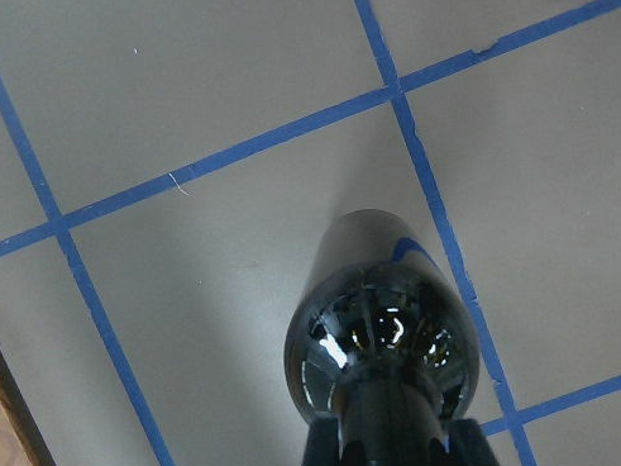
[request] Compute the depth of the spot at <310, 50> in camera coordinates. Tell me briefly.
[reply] The depth of the spot at <310, 50> is 37.5 centimetres.
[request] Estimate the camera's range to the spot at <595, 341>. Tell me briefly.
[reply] The spot at <595, 341> has a depth from the camera of 38.4 centimetres.
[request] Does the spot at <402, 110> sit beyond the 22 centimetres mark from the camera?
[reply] yes
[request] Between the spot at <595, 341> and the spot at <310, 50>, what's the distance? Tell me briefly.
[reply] The spot at <310, 50> lies at a distance from the spot at <595, 341> of about 26.9 centimetres.
